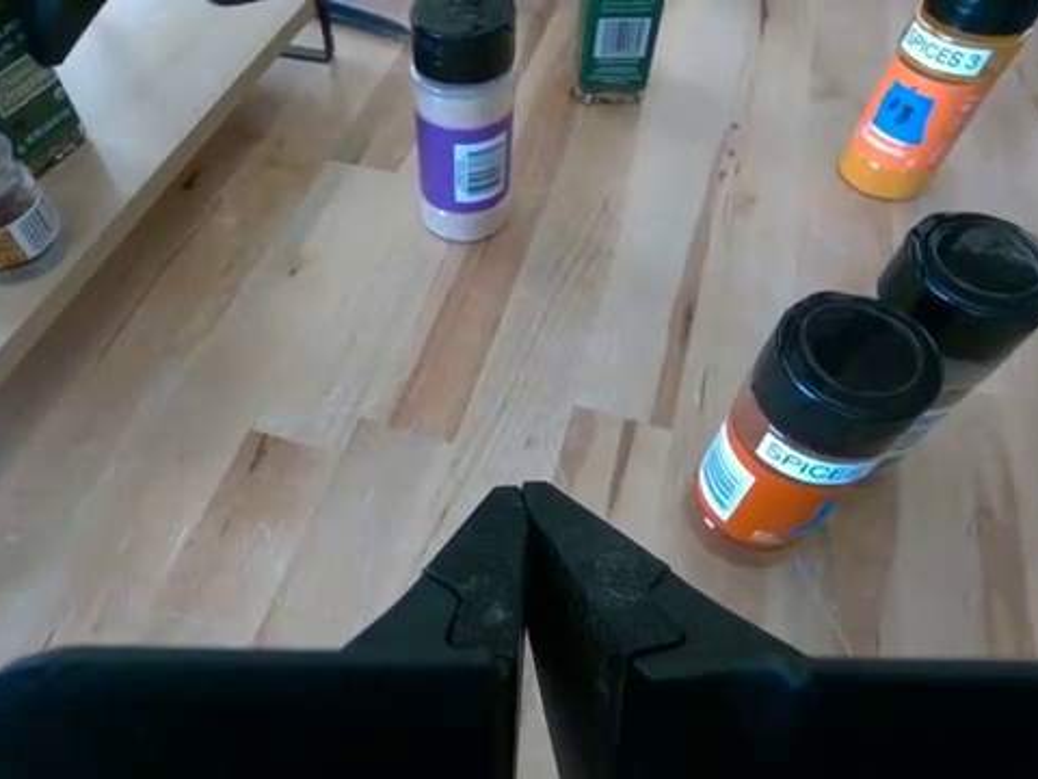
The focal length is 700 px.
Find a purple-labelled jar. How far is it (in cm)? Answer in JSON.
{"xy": [478, 72], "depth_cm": 29.5}
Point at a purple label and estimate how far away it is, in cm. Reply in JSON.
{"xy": [466, 154], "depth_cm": 32.6}
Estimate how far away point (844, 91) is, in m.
0.438
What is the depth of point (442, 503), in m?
0.287
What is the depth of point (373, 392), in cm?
31.9
